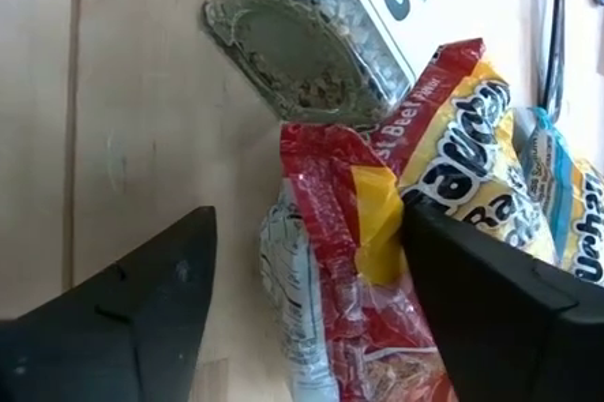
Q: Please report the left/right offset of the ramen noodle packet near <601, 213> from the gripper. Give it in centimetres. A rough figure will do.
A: 13 centimetres to the right
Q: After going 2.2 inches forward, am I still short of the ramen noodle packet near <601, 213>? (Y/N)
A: Y
